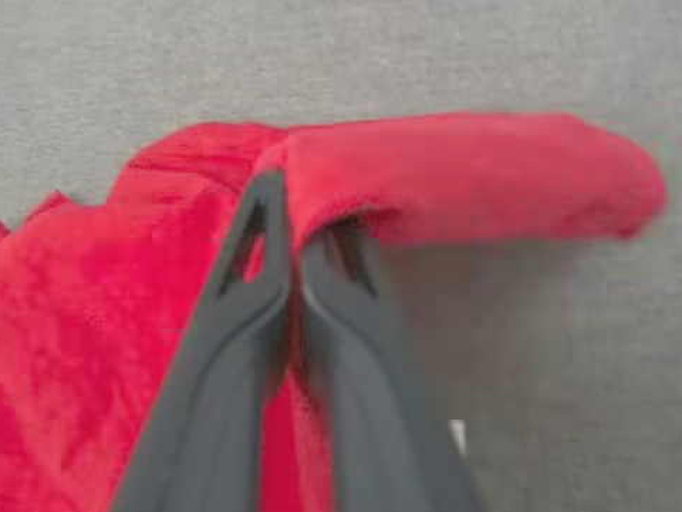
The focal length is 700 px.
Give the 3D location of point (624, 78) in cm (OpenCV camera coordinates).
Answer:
(9.2, -5.8, 22.6)

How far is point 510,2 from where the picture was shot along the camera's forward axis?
0.245 m

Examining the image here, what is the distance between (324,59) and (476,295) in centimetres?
10.5

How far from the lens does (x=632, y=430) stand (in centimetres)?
19.8

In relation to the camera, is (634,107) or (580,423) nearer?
(580,423)

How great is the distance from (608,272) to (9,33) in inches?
10.93

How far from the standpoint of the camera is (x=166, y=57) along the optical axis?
27.6 cm

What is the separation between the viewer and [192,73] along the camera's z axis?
26.9 centimetres

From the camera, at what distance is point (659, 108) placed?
22.1 cm

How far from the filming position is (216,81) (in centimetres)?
26.5

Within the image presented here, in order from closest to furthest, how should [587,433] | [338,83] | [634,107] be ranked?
[587,433], [634,107], [338,83]

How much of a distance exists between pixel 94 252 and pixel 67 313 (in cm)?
2.0

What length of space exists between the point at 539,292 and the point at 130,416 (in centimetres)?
12.4

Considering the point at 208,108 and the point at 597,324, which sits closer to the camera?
the point at 597,324

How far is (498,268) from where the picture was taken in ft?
0.711

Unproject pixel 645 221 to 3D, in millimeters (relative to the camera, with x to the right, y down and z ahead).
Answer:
(90, -11, 212)

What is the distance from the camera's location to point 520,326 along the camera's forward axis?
21.1cm
